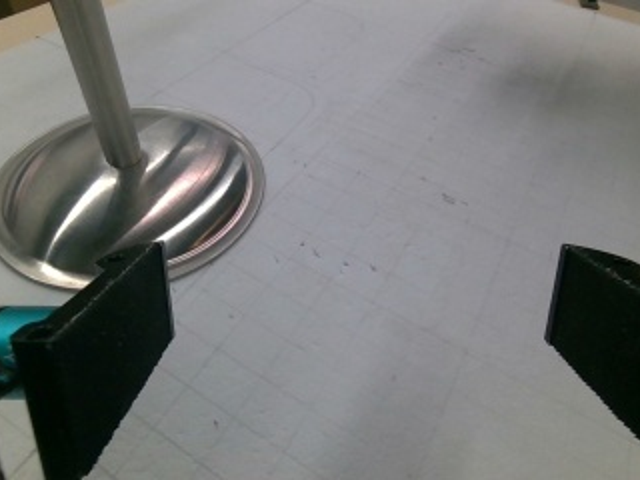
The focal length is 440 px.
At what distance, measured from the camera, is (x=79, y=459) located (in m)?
0.065

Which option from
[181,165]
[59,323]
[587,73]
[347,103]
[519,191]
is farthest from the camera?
[587,73]

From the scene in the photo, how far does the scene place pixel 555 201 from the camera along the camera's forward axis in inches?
10.61

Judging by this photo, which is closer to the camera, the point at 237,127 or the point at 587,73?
the point at 237,127

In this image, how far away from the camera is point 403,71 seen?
0.356 meters

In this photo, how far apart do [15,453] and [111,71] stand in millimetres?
159

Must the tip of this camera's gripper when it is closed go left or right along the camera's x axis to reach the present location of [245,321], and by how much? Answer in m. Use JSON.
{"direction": "left", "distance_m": 0.043}

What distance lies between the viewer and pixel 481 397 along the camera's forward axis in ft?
0.607

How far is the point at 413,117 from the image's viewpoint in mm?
315

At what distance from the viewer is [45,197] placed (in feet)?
0.747

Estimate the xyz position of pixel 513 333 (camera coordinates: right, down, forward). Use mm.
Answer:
(92, 44, 206)

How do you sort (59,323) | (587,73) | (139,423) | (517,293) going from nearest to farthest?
(59,323), (139,423), (517,293), (587,73)

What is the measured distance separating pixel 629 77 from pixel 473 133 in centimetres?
19.6

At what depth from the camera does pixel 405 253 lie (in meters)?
0.232

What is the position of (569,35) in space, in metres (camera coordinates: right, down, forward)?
(0.249, -0.205, 0.433)

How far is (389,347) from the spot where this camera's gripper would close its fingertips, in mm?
95

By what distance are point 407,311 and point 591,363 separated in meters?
0.129

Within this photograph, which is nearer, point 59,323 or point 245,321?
point 59,323

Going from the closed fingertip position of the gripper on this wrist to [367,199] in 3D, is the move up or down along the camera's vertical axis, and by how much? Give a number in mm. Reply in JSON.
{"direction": "up", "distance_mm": 32}

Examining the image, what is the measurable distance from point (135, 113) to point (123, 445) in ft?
0.684

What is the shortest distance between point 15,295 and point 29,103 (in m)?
0.159

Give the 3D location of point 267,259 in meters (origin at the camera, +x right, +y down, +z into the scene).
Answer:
(-0.027, 0.010, 0.222)

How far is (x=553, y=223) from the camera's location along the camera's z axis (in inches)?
10.13

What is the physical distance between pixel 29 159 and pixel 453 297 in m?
0.246

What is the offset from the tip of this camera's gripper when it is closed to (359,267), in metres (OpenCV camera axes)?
(0.011, 0.006, 0.110)

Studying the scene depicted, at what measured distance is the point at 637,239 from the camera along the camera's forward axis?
0.255 m

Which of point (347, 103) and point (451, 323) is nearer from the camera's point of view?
point (451, 323)
